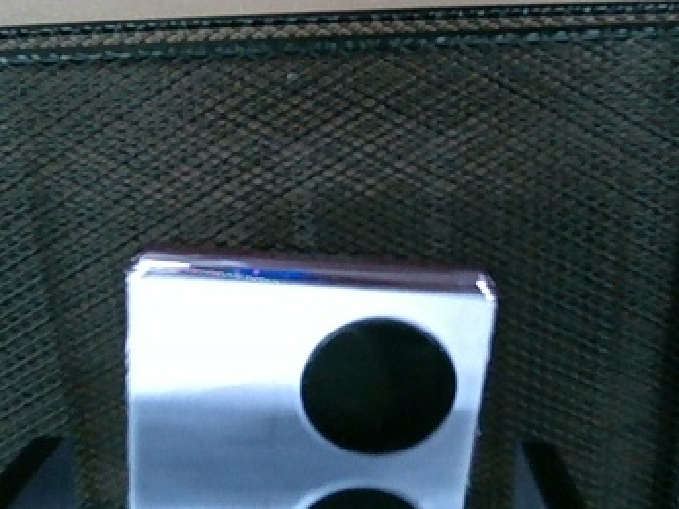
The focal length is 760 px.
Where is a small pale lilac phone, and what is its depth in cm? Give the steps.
Position in the image: (307, 437)
Edge pixels: (127, 432), (472, 449)
Size in the image = √((472 - 127)² + (449 - 432)²) = 345 px
True size ≈ 7.1 cm
Distance from the camera = focal length · true size / size in the image = 760 · 7.1 / 345 = 15.6 cm
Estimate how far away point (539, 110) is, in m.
0.224
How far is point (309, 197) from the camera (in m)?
0.231
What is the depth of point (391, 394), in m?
0.153
